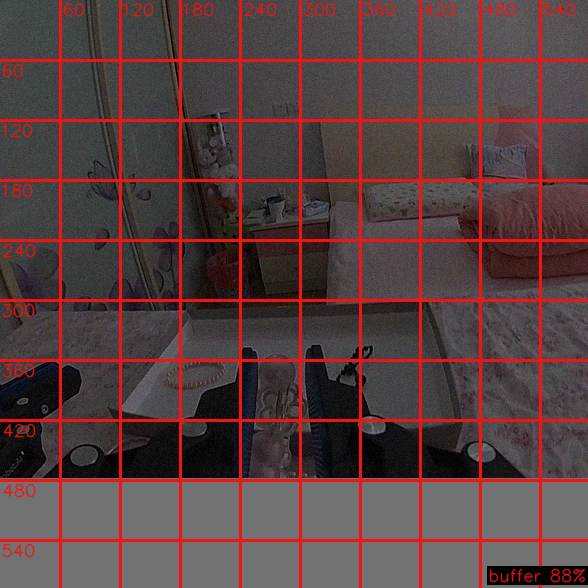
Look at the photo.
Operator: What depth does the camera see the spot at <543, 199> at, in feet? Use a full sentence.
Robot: From where the picture was taken, the spot at <543, 199> is about 3.5ft away.
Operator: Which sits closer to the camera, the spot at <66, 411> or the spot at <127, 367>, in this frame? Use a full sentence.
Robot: Out of the spot at <66, 411> and the spot at <127, 367>, closest to the camera is the spot at <66, 411>.
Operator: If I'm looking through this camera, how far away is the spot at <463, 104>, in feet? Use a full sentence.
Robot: The picture puts the spot at <463, 104> at a depth of 6.7ft.
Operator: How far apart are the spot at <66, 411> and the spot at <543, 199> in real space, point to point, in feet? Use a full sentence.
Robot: A string stretched from the spot at <66, 411> to the spot at <543, 199> would measure 4.8ft.
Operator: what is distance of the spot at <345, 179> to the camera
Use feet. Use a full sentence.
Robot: The camera is separated from the spot at <345, 179> by 7.3ft.
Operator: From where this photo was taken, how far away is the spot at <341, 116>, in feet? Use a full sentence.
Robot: From the viewpoint of this photo, the spot at <341, 116> is 7.0ft away.
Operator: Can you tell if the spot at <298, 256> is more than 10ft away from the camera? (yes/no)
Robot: no
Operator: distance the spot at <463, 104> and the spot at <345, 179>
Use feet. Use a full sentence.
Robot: The vector from the spot at <463, 104> to the spot at <345, 179> has a length of 3.1ft.
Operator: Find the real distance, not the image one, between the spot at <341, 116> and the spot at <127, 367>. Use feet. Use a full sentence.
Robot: The distance from the spot at <341, 116> to the spot at <127, 367> is 6.7ft.
